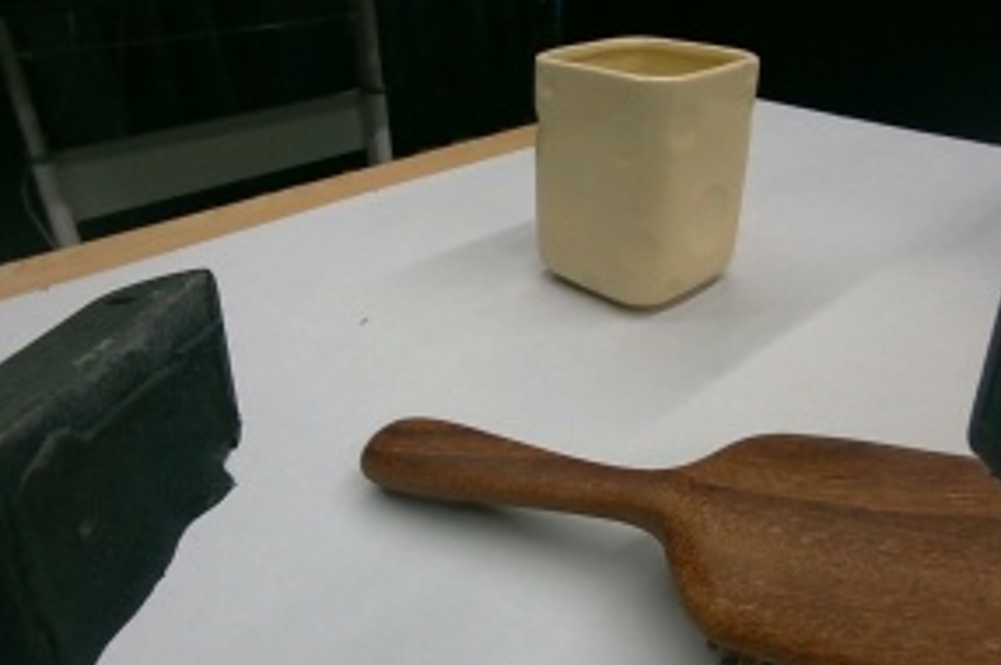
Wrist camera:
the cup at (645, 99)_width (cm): 9.7
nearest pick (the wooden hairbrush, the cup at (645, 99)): wooden hairbrush
